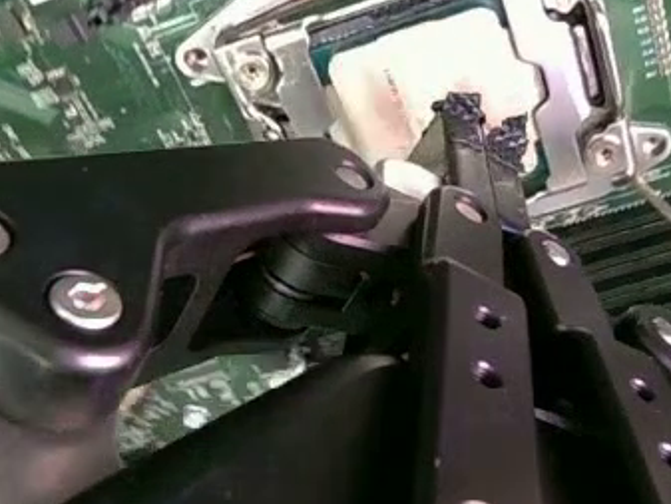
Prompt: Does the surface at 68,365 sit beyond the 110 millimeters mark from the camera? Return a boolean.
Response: false

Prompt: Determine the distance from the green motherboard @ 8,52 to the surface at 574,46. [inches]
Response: Approximately 5.0 inches.

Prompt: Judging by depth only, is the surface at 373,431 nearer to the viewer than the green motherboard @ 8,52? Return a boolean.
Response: true

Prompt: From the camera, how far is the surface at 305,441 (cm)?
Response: It's roughly 7.5 centimeters from the lens.

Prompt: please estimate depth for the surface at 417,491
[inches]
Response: Estimated at 2.6 inches.

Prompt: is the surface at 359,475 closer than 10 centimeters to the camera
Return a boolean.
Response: true

